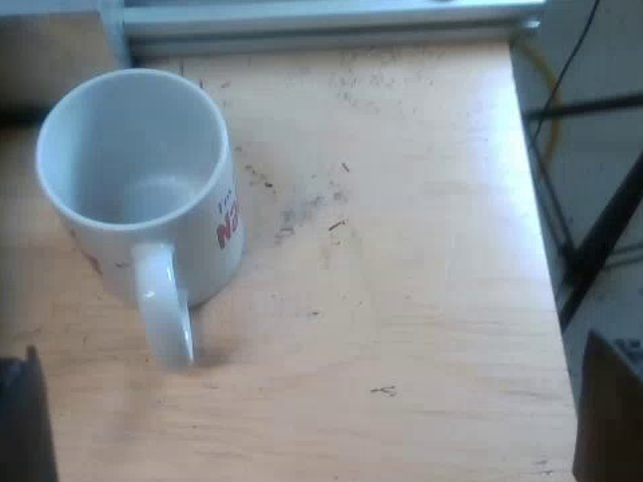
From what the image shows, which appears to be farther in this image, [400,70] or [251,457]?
[400,70]

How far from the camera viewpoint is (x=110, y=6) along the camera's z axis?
1.418ft

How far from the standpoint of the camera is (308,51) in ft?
1.63

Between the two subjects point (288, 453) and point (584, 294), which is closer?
point (288, 453)

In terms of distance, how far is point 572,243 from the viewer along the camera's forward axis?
1.33 m

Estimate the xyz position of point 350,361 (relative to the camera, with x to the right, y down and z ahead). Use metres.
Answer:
(0.015, 0.060, 0.409)

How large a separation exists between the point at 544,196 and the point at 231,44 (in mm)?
982

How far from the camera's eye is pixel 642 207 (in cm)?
135.2

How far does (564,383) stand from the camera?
40.4 cm

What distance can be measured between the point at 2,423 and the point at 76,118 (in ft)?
0.96

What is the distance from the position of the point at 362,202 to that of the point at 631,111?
1144 millimetres

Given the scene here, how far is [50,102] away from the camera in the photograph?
0.46 metres

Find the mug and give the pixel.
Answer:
(135, 174)

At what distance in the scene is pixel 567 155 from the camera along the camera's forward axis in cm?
140.6

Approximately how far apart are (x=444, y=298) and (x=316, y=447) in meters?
0.10

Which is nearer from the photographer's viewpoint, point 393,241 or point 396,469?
point 396,469

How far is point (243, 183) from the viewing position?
0.45m

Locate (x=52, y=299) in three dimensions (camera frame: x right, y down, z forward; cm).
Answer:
(-13.9, 3.1, 42.2)
